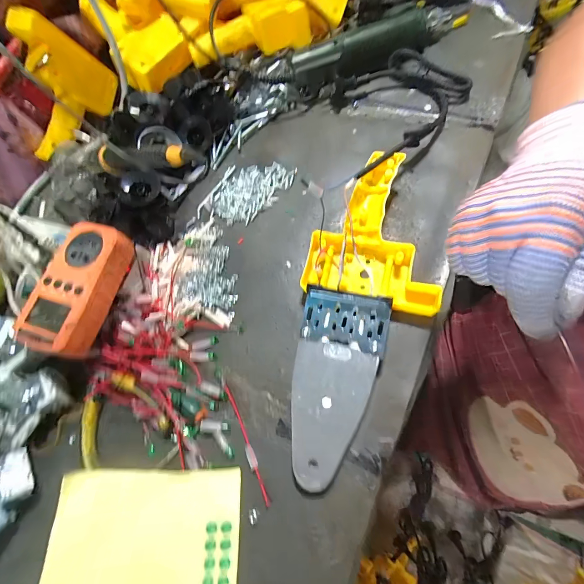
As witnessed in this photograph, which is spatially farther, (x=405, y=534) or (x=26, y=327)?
(x=405, y=534)

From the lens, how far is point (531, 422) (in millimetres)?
295

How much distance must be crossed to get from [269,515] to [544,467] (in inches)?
10.49

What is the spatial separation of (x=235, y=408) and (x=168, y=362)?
83 millimetres

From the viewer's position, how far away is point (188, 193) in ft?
1.292

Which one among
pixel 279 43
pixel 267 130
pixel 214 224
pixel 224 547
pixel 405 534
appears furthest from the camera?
pixel 405 534

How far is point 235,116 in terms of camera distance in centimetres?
41.9

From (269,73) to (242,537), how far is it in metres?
0.533

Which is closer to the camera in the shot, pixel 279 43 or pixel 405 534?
pixel 279 43

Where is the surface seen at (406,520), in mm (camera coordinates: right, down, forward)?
(287, 571, 782)

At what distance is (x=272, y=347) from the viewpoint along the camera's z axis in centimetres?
30.6

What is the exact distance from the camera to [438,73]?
0.392 metres

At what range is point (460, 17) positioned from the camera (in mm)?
422

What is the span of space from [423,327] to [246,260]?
0.195m

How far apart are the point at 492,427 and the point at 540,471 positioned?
5.1 centimetres

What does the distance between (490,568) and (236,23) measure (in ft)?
3.974

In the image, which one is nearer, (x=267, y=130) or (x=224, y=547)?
(x=224, y=547)

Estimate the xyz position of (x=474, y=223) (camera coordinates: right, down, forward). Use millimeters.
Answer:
(114, -43, 195)

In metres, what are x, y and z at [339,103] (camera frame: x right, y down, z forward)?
(0.062, -0.247, 0.411)

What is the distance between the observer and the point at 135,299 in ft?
1.133

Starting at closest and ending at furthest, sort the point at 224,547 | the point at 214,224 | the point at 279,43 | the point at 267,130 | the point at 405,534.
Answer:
1. the point at 224,547
2. the point at 214,224
3. the point at 267,130
4. the point at 279,43
5. the point at 405,534

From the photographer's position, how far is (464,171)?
13.42 inches

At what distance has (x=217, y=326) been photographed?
32.4 centimetres
